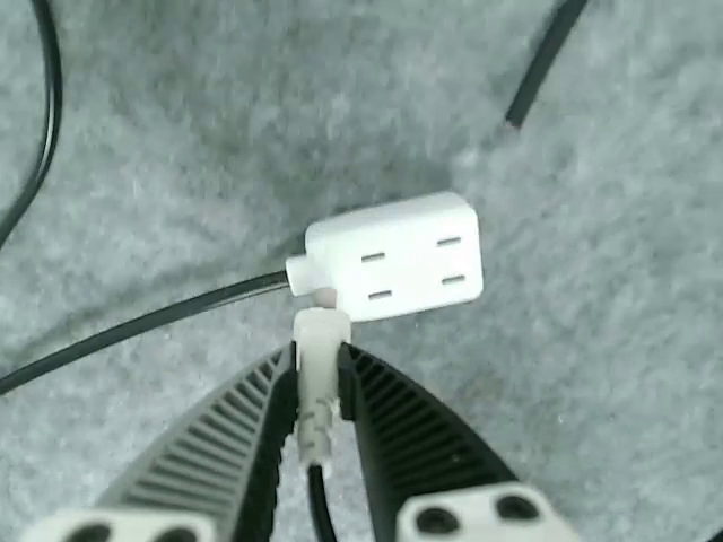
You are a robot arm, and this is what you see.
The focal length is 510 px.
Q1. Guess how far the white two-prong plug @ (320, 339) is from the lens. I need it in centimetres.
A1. 12.9 centimeters

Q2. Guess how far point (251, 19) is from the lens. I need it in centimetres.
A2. 14.1 centimeters

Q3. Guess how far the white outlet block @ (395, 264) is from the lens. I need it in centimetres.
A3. 15.2 centimeters

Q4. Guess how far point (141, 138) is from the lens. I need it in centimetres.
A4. 15.3 centimeters

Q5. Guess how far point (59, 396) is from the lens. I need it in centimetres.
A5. 19.0 centimeters

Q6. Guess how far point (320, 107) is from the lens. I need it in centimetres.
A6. 15.1 centimeters

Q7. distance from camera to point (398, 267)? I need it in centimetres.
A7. 15.3 centimeters

